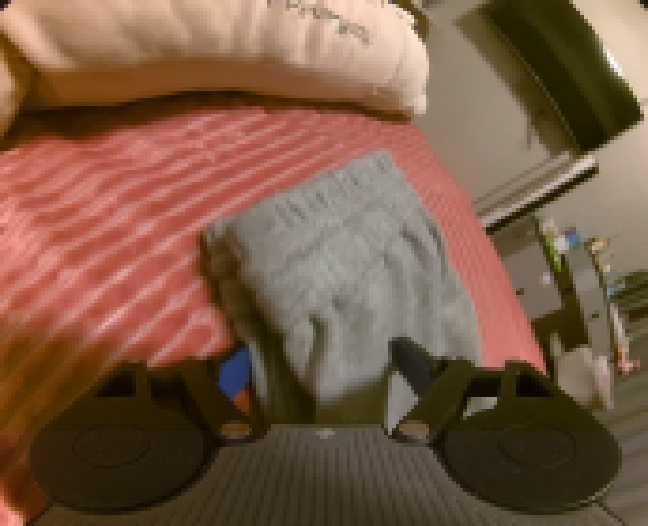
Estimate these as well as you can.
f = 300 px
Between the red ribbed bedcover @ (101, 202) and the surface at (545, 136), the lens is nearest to the red ribbed bedcover @ (101, 202).
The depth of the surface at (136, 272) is 123 millimetres.
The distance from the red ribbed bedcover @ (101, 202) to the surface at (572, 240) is 1987 millimetres.
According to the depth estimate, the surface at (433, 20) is 1276 millimetres from the camera.
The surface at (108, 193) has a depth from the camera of 125 millimetres.
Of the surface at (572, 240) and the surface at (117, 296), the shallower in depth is the surface at (117, 296).
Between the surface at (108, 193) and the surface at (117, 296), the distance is 56 millimetres.
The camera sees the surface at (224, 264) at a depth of 144 millimetres.
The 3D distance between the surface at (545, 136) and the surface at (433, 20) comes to 938 millimetres.
